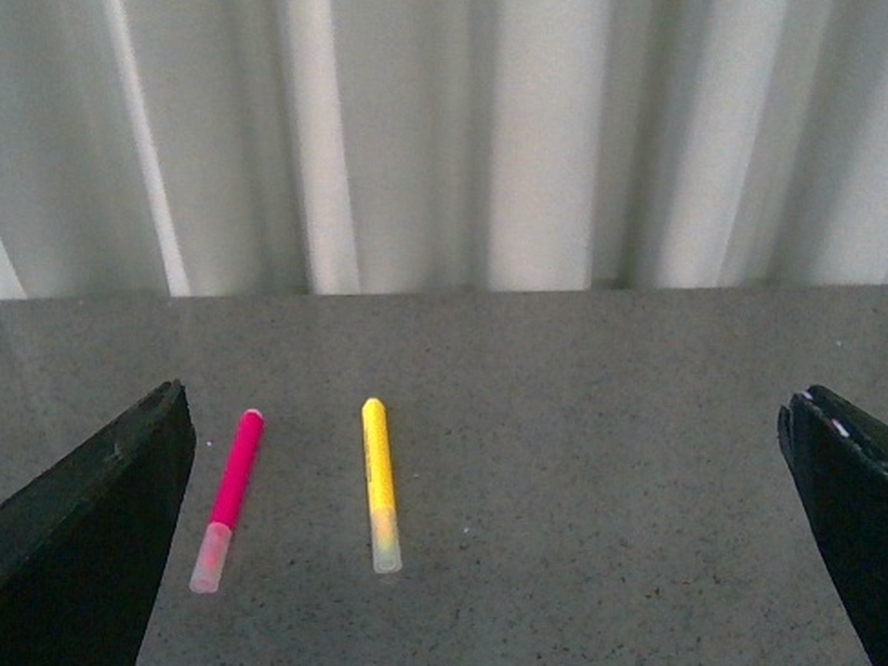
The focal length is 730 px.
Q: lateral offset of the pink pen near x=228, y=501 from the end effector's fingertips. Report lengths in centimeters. 12.4 to the left
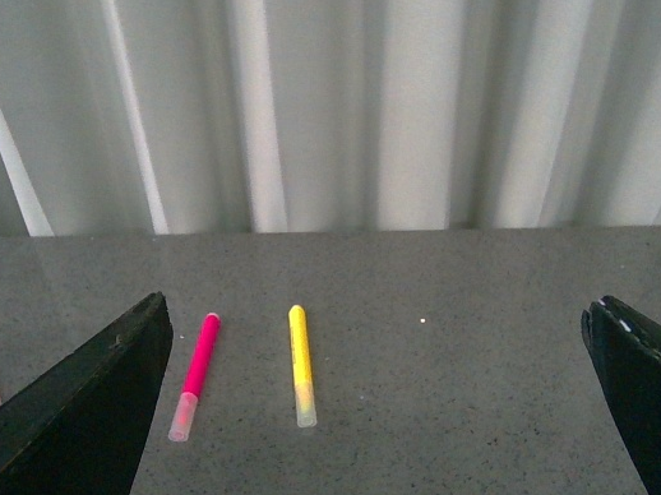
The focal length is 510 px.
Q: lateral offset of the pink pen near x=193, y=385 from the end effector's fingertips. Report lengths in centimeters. 12.4 to the left
